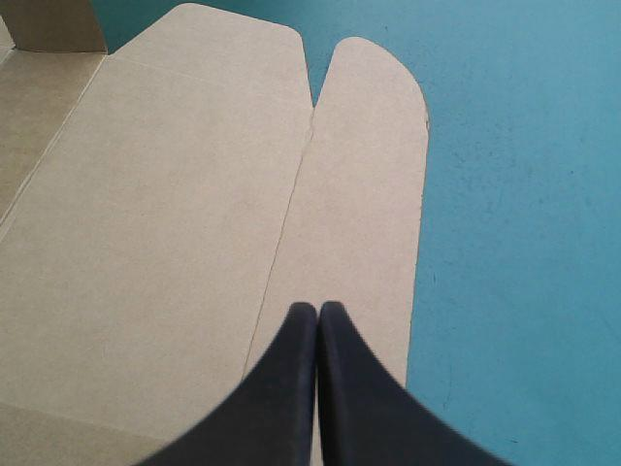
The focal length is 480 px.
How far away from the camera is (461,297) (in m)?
0.332

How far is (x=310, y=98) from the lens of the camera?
0.423m

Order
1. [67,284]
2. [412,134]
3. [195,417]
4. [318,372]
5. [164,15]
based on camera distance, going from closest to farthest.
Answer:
[318,372]
[195,417]
[67,284]
[412,134]
[164,15]

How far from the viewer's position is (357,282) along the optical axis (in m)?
0.333

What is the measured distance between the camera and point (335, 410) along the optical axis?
0.075 metres

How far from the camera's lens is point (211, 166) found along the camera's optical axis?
1.241 ft

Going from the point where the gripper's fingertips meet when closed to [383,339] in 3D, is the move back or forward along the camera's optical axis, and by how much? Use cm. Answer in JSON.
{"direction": "forward", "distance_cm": 19.1}

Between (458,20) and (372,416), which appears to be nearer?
(372,416)

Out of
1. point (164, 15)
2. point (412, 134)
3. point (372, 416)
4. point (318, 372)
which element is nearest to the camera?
point (372, 416)

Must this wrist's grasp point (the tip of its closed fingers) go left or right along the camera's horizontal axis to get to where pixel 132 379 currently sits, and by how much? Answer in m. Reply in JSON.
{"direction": "left", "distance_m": 0.108}

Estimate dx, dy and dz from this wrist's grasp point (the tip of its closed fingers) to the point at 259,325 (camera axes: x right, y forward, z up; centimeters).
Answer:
(-3.4, 18.9, -4.3)

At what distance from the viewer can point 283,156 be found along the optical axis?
0.388 meters

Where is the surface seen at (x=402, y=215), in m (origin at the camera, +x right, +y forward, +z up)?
(0.070, 0.365, -0.004)

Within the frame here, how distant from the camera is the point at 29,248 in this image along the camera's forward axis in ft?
1.088

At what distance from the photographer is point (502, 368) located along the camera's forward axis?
0.308 meters

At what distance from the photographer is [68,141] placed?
0.382 m

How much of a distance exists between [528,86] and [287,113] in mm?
224

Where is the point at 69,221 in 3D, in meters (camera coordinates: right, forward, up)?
(-0.171, 0.344, -0.008)

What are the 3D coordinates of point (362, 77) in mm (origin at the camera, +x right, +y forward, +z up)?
(48, 440, 122)

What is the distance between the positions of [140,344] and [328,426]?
247mm

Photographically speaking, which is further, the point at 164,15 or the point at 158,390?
the point at 164,15

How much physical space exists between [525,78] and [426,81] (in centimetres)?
9.4

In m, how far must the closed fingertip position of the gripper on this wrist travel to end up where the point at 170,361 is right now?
0.205

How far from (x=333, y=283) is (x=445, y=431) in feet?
0.868

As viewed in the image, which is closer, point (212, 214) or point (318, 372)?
point (318, 372)

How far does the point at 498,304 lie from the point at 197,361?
20.4cm

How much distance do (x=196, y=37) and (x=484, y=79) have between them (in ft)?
0.893
